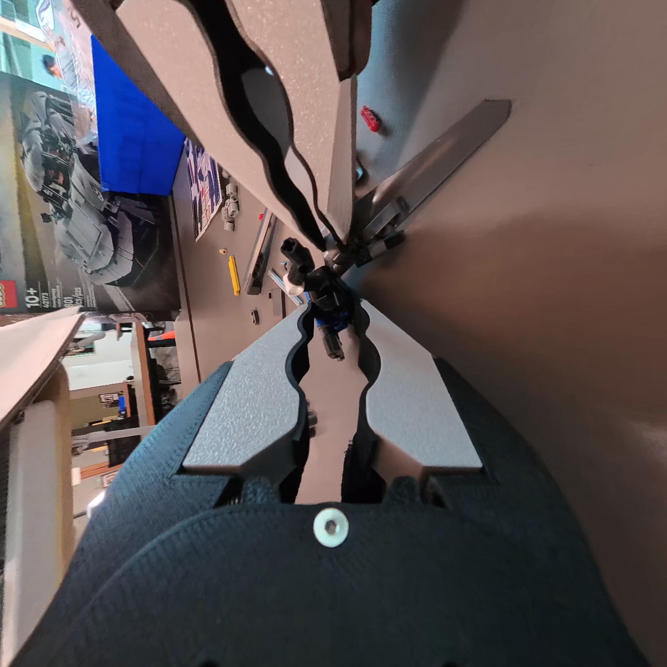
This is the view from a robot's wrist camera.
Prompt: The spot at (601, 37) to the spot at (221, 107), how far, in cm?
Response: 11.7 cm

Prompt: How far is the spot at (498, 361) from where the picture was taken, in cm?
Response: 10.5 cm

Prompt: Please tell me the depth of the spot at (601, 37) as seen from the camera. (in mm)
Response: 78 mm

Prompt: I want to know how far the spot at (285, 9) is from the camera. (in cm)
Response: 7.9 cm

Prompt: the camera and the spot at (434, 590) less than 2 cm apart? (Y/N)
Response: N

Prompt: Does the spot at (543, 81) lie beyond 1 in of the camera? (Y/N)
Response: Y

